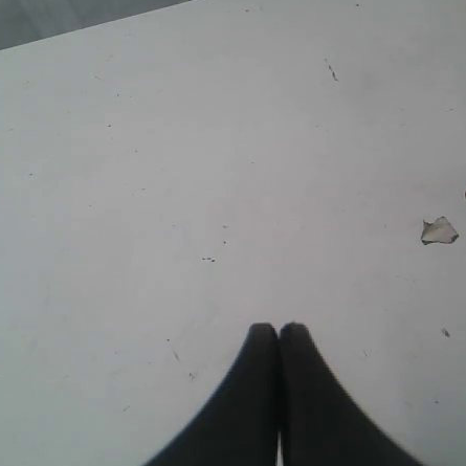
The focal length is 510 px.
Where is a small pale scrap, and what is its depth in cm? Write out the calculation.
Location: (438, 231)
Endpoints: (422, 231), (454, 230)
Size in pixels = sqrt((454 - 422)^2 + (231 - 230)^2) = 32 px
Real size ≈ 1.9 cm
Depth = focal length * real size / size in pixels = 510 * 1.9 / 32 = 30.3 cm
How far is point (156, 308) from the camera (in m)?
0.313
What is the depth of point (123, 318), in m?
0.313
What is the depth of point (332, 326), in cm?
28.0
